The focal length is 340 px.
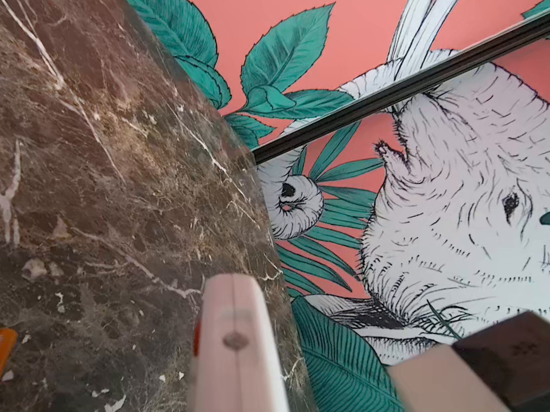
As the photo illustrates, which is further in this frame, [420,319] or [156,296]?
[420,319]

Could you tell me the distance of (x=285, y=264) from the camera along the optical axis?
0.86m

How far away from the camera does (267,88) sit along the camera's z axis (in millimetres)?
757

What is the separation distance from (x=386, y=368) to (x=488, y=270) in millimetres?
272

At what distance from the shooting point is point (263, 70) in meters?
0.71

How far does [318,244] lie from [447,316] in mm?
297

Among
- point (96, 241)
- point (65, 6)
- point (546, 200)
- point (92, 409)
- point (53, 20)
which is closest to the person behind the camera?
point (92, 409)

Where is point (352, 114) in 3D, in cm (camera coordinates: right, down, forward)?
(18.4, -20.9, 89.7)

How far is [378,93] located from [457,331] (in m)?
0.53

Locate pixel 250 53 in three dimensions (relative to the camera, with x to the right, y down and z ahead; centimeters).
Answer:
(-5.1, -26.8, 66.5)

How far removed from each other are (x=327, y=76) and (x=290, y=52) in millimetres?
127

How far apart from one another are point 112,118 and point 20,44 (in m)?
0.10

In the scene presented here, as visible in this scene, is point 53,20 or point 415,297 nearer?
point 53,20

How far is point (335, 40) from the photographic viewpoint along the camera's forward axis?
27.87 inches

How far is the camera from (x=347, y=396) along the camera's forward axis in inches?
28.91

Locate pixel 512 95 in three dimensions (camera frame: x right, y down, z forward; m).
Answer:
(0.495, -0.215, 0.816)

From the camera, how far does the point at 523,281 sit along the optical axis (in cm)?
70.8

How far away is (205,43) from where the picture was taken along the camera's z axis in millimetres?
612

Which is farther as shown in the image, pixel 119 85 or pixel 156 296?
pixel 119 85

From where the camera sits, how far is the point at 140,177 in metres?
0.34

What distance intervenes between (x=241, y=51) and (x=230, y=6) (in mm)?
89

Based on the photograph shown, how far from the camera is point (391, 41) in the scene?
76.1 cm

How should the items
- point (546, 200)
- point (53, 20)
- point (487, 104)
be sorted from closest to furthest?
point (53, 20)
point (546, 200)
point (487, 104)
